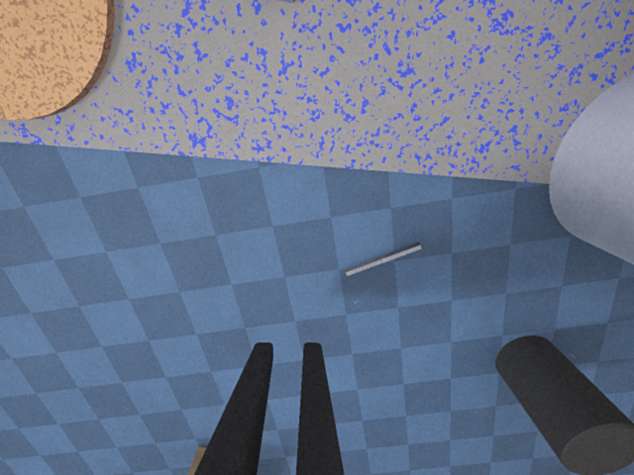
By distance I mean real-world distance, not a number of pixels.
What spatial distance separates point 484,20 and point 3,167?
19.8 centimetres

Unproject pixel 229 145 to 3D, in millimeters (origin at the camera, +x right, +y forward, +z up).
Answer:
(-35, 122, 37)

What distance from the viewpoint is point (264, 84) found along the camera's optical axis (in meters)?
0.113

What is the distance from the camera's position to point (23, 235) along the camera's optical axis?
13.9 cm

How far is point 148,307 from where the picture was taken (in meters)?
0.154

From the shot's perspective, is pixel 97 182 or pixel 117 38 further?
pixel 97 182

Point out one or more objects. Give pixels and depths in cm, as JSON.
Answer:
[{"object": "cylinder", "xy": [567, 408], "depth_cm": 12.4}]

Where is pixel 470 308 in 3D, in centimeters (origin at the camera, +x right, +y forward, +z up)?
(7.8, 15.3, -3.6)

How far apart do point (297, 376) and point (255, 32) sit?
16.6 centimetres

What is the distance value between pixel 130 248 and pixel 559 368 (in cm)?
20.7

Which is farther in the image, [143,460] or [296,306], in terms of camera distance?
[143,460]

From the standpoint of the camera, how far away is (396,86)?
0.113m

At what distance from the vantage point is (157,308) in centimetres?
15.4

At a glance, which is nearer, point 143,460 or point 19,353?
point 19,353

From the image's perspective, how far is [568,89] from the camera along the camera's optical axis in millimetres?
113

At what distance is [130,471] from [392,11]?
11.87 inches

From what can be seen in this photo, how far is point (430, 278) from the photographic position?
0.147 m

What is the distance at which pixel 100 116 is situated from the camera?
117 millimetres
